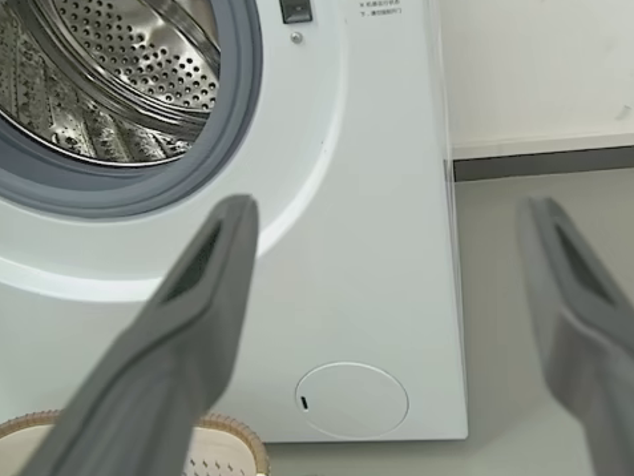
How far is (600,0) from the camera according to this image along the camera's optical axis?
956mm

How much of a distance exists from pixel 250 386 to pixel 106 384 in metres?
0.614

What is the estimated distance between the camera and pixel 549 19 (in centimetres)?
98.4

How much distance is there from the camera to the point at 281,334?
633 millimetres

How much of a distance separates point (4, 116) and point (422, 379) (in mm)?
485

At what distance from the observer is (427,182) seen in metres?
0.516

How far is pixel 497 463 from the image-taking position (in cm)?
68.9

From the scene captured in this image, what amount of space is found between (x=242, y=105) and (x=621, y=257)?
63.9cm

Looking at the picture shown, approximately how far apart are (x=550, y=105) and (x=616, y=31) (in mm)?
155

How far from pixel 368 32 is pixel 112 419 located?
0.417 meters

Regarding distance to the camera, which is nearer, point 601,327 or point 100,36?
point 601,327

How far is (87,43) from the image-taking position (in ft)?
3.009

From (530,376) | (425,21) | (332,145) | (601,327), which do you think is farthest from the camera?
(530,376)

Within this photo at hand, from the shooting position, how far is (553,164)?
1.114m

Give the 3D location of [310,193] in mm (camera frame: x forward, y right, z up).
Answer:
(542, -5, 37)

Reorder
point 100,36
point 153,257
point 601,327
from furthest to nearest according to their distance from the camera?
1. point 100,36
2. point 153,257
3. point 601,327

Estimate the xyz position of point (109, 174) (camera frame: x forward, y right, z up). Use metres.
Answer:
(0.631, -0.193, 0.060)

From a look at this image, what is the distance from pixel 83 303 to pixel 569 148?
0.810 metres

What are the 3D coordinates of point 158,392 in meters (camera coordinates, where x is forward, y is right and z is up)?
(0.081, -0.018, -0.018)

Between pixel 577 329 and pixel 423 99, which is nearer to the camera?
pixel 577 329

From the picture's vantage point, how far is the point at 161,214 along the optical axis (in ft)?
1.966

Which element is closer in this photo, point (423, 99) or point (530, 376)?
point (423, 99)

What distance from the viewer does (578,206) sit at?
3.403 feet
